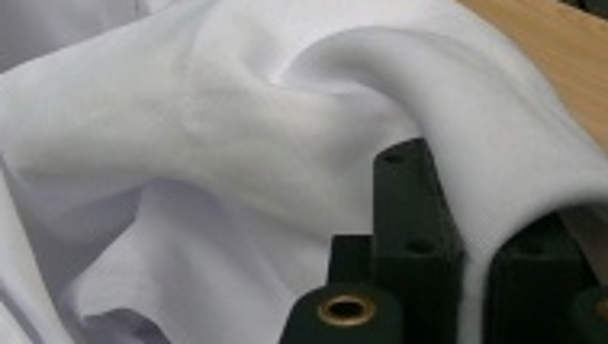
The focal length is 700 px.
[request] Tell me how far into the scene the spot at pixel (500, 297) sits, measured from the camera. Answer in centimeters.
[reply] 7.4 cm
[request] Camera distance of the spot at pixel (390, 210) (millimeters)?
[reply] 85 mm
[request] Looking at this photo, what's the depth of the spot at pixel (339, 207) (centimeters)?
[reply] 12.8 cm
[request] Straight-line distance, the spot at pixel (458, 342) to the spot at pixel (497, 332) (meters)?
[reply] 0.006 m
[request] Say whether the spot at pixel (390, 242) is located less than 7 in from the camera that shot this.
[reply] yes
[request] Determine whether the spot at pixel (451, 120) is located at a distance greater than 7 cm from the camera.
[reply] yes
